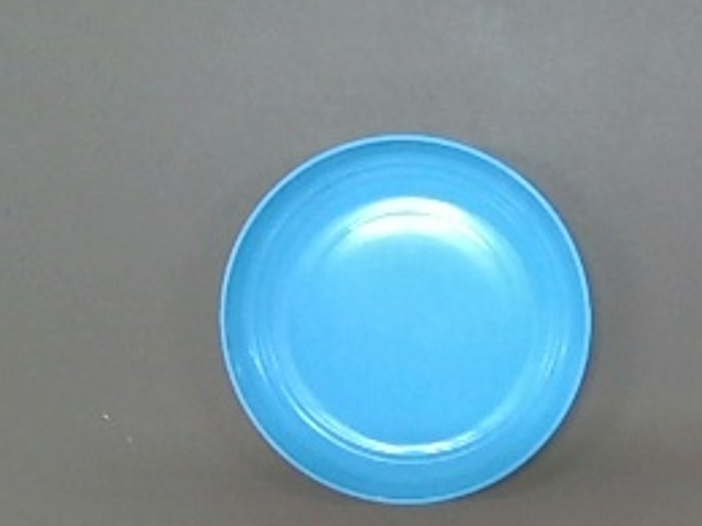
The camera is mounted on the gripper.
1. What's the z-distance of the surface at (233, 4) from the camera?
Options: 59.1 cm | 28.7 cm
59.1 cm
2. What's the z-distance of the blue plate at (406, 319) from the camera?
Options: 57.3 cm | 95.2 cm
57.3 cm
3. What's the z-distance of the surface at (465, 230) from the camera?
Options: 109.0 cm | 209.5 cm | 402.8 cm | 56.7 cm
56.7 cm
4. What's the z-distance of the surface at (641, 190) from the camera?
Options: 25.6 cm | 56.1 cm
56.1 cm
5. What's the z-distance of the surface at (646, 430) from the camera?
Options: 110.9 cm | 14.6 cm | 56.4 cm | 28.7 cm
56.4 cm
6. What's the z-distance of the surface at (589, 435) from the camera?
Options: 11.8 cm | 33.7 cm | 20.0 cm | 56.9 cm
56.9 cm
